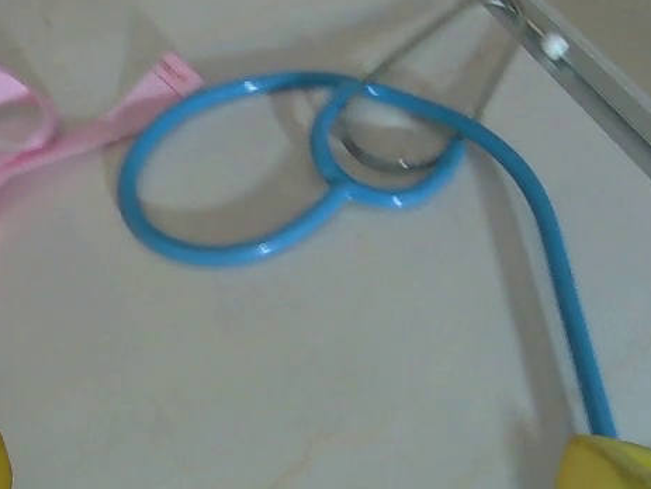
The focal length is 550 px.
foreground pick, the spot at pixel (158, 242) vs the spot at pixel (153, 479) = the spot at pixel (153, 479)
depth order the spot at pixel (456, 172) vs the spot at pixel (629, 434) - farther = the spot at pixel (456, 172)
dist the spot at pixel (456, 172) to the spot at pixel (613, 169) = 7 centimetres
